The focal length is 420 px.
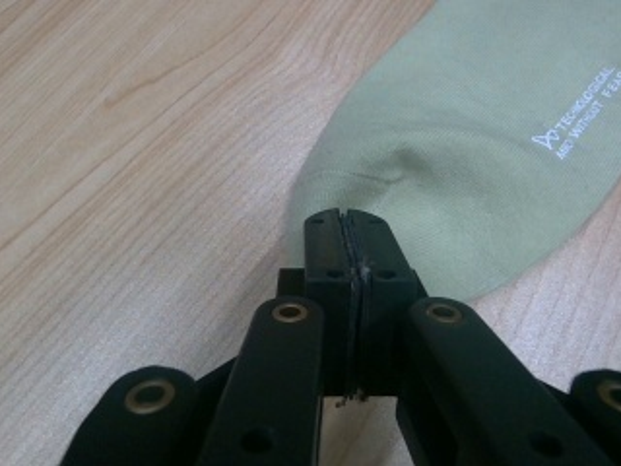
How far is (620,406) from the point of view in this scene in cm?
5.6

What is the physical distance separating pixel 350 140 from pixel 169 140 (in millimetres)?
57

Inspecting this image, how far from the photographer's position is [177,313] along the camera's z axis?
0.110 meters

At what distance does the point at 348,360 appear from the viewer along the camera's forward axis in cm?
7.7

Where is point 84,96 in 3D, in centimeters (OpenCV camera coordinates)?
(-7.4, -4.5, 13.5)

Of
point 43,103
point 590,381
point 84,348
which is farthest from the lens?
point 43,103

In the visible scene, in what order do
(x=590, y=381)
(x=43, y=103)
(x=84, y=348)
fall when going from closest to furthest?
1. (x=590, y=381)
2. (x=84, y=348)
3. (x=43, y=103)

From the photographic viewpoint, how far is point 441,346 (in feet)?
0.205

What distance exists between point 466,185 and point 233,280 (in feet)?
0.230

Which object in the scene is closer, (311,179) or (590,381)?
(590,381)

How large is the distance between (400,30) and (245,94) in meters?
0.057

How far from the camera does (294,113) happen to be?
0.430 feet

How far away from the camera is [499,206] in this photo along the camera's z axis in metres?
0.118

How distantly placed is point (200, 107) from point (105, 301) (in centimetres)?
6.5

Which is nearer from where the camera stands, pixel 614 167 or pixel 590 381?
pixel 590 381

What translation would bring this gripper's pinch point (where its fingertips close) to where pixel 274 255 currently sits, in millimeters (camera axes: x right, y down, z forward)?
(-18, 0, 2)

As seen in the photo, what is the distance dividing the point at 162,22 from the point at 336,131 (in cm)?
7.7

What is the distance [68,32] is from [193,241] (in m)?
0.095

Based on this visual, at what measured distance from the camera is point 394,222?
0.335ft

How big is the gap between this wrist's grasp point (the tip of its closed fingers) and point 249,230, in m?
0.027

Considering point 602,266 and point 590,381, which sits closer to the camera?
point 590,381

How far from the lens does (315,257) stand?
0.083 metres

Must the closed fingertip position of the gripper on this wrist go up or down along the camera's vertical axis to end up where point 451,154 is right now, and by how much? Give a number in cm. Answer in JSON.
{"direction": "up", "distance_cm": 2.9}

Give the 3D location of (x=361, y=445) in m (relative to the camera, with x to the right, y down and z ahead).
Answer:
(0.012, 0.050, 0.098)

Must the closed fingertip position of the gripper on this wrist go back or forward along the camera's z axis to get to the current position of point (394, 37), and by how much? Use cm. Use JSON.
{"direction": "forward", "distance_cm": 2.9}

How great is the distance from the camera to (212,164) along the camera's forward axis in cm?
12.5

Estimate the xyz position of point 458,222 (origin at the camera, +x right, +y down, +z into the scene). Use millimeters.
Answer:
(41, -3, 117)
